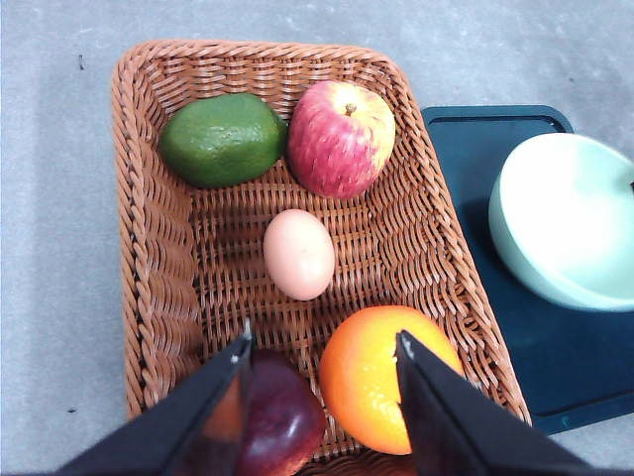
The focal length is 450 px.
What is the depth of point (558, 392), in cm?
31.9
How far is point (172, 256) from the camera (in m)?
0.262
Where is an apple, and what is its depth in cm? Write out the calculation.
Pixel: (341, 138)
Endpoints: (321, 196), (358, 86)
Span in pixels = √((358 − 321)² + (196 − 86)²) = 116 px
Real span ≈ 7.6 cm
Depth = focal length × real span ÷ span in pixels = 450 × 7.6 ÷ 116 = 29.5 cm
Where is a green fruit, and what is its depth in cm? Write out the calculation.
Pixel: (223, 140)
Endpoints: (161, 154), (287, 128)
Span in pixels = √((287 − 161)² + (154 − 128)²) = 129 px
Real span ≈ 8.2 cm
Depth = focal length × real span ÷ span in pixels = 450 × 8.2 ÷ 129 = 28.6 cm
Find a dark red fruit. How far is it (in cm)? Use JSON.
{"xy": [281, 421], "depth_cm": 20.7}
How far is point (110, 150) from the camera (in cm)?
32.0
